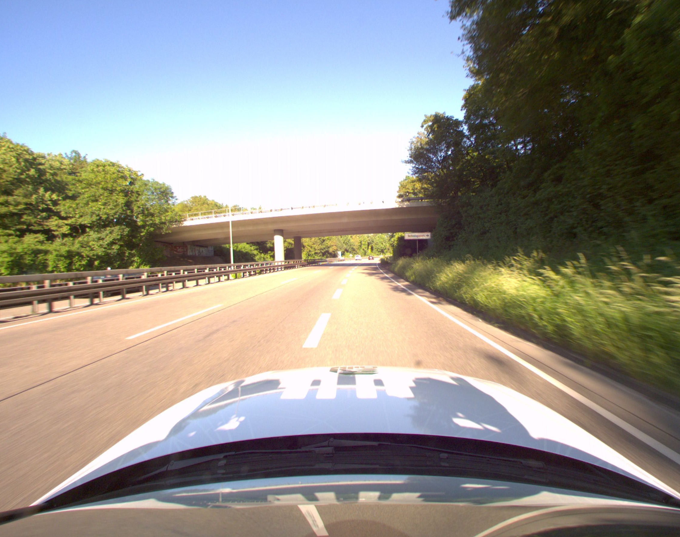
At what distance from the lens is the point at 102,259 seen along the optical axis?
105 feet

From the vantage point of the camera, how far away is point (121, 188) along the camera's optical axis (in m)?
33.5

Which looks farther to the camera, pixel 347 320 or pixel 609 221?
pixel 609 221

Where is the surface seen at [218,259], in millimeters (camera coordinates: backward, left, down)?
(-60428, 24496, -1890)

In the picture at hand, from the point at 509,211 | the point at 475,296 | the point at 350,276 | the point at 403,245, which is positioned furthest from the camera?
the point at 403,245

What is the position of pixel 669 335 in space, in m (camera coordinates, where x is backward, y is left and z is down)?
(-3.13, -3.64, 0.73)

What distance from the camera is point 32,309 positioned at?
13177mm

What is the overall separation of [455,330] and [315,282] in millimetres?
12338

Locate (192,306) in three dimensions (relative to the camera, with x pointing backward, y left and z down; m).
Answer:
(-9.61, 4.71, 1.18)

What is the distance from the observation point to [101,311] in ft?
29.3

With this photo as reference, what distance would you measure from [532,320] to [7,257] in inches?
1346

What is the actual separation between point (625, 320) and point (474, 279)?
4.14 metres

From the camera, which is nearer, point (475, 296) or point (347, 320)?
point (347, 320)

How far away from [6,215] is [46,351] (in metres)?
35.7

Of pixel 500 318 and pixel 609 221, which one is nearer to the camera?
pixel 500 318

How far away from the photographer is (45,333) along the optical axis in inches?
251

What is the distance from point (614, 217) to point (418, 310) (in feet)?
22.6

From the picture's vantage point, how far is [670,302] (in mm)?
3071

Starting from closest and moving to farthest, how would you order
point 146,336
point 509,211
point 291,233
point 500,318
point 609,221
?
point 146,336 < point 500,318 < point 609,221 < point 509,211 < point 291,233

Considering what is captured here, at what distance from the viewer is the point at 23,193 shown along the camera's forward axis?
2891 centimetres

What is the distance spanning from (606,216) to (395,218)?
24194 millimetres

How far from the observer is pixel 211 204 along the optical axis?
75.0 metres

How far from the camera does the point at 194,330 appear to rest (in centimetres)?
647
